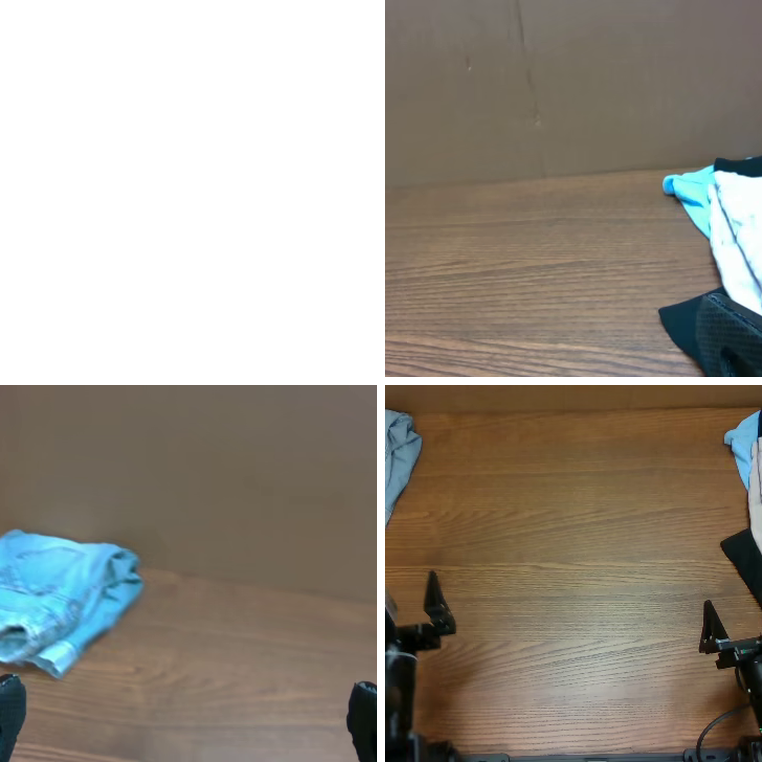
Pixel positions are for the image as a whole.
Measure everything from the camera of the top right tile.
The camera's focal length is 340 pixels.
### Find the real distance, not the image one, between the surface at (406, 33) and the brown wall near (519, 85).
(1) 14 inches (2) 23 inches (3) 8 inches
3

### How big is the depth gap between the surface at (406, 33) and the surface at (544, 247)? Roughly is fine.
3 inches

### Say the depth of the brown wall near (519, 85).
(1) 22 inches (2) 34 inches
1

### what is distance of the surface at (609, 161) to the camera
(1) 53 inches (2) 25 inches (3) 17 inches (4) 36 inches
2

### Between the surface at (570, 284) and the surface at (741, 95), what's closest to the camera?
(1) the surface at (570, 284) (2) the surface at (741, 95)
1

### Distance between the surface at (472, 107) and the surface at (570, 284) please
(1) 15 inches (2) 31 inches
1

